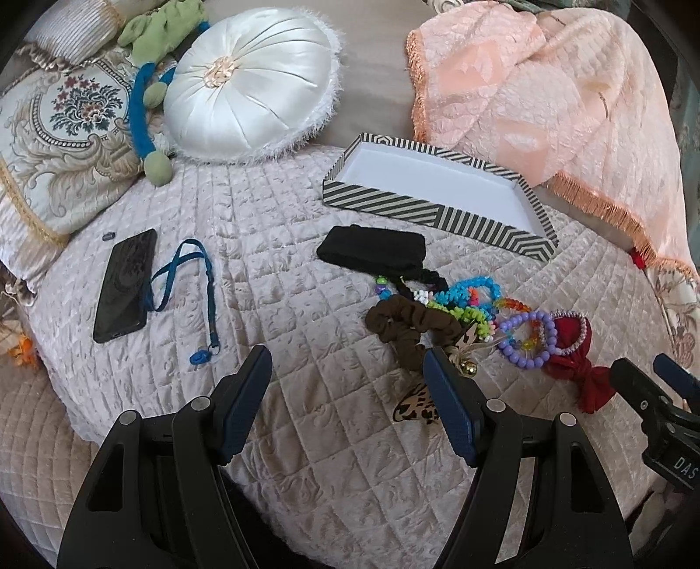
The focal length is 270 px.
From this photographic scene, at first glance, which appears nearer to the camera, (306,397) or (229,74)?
(306,397)

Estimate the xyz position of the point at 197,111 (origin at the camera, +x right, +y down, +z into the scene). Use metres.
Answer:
(-0.271, -0.320, 0.361)

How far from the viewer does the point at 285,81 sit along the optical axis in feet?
1.130

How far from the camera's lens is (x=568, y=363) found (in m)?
0.181

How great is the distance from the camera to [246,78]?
0.340 m

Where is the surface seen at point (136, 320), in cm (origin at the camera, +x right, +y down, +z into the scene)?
(-20.5, 3.3, 20.3)

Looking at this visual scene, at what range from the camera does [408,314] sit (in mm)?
203

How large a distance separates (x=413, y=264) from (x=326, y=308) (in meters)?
0.087

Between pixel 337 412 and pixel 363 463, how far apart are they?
0.135 feet

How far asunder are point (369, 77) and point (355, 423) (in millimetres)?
574

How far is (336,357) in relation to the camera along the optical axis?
20.2 cm

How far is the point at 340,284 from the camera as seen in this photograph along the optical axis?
25.5 cm

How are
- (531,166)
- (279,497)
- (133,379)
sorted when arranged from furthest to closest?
(531,166)
(133,379)
(279,497)

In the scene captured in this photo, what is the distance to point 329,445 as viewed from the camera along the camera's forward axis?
0.526 feet

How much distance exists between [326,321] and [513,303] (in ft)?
0.623

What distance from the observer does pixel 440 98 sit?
1.223 ft

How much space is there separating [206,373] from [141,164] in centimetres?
47.3

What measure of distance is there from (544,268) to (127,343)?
19.71 inches

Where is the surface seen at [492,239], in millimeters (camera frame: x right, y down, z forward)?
(186, -61, 307)

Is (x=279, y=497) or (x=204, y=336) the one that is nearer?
(x=279, y=497)

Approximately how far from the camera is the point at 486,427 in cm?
6.7

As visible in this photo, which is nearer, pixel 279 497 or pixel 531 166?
pixel 279 497

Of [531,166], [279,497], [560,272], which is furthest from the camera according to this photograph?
[531,166]
